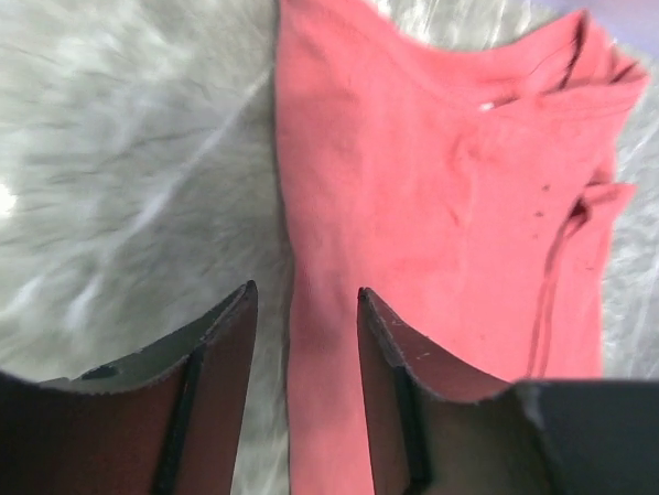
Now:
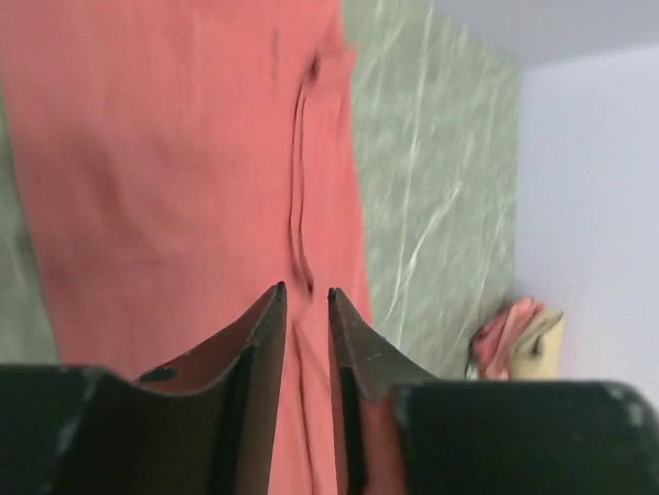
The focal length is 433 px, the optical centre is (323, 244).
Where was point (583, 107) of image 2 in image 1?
out of view
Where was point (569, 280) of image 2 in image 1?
out of view
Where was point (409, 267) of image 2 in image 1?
hidden
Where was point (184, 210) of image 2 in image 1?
hidden
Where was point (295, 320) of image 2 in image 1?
hidden
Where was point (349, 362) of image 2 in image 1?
on the gripper
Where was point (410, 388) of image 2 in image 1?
on the gripper
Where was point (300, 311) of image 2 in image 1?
hidden
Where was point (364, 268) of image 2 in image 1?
hidden
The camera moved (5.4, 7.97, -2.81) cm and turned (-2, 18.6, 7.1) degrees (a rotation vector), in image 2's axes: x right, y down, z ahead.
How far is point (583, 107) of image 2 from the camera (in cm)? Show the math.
In image 1: out of view, so can't triangulate
Estimated depth ≈ 68.2 cm
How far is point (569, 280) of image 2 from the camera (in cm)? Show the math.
In image 1: out of view, so can't triangulate
Estimated depth ≈ 72.2 cm
